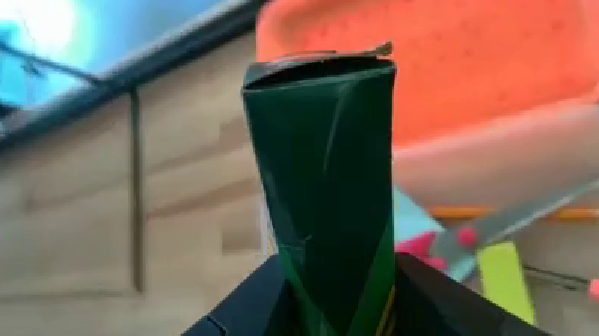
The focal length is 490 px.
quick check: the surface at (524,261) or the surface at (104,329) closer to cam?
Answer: the surface at (524,261)
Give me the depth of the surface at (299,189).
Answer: about 7.9 cm
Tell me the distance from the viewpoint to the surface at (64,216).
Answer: about 54.4 cm
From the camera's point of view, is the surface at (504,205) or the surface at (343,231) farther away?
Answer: the surface at (504,205)
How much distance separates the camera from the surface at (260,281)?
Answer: about 8.8 cm
